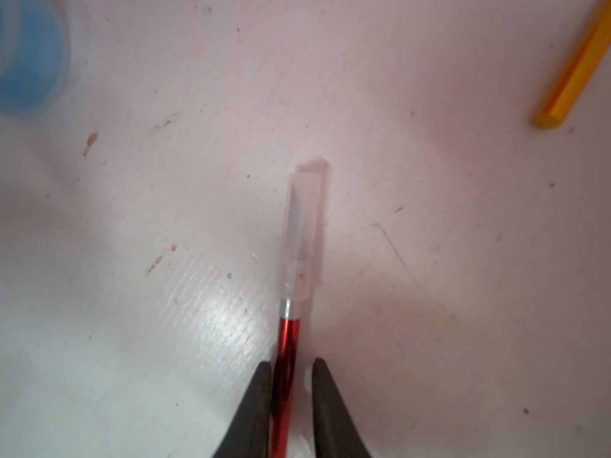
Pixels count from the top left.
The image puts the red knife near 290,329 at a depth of 3.7 inches.
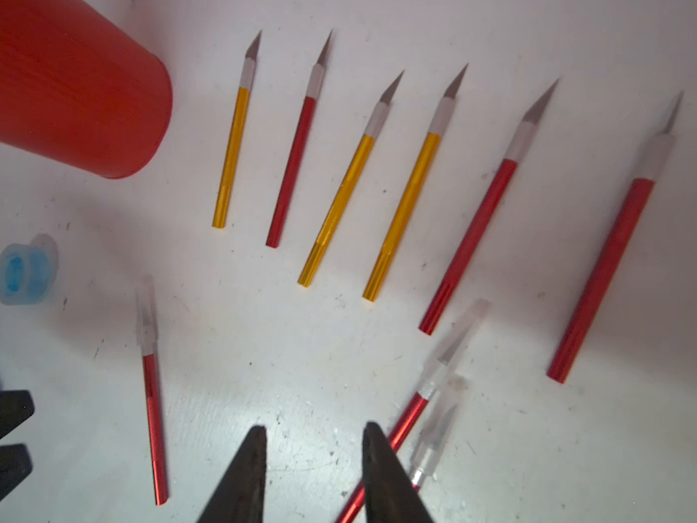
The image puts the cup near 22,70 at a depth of 6.4 inches.
